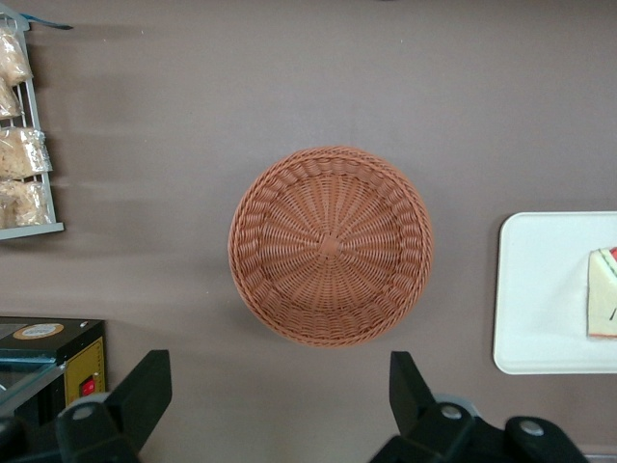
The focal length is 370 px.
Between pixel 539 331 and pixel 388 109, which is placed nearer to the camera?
pixel 388 109

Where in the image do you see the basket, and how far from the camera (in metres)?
[330,246], 0.574 metres

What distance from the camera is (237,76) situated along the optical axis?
0.56 metres

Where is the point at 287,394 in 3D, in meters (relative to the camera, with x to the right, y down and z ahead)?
(-0.039, 0.264, 0.622)

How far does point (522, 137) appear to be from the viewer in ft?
1.85

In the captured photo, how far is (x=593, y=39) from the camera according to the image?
54.6cm

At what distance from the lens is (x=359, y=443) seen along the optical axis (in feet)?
2.08

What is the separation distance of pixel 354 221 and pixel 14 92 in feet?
1.75

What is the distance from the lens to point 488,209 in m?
0.58

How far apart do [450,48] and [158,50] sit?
43.2 cm

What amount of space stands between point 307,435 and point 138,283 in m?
0.38

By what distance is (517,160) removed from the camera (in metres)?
0.57

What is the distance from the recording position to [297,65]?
0.55 metres

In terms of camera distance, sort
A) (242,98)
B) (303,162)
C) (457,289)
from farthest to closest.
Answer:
(457,289)
(242,98)
(303,162)

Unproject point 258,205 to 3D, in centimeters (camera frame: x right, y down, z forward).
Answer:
(-7.6, -4.5, 54.5)

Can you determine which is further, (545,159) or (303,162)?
(545,159)

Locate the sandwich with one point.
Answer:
[605, 306]

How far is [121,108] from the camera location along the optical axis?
56.3cm

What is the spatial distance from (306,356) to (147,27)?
55.9cm
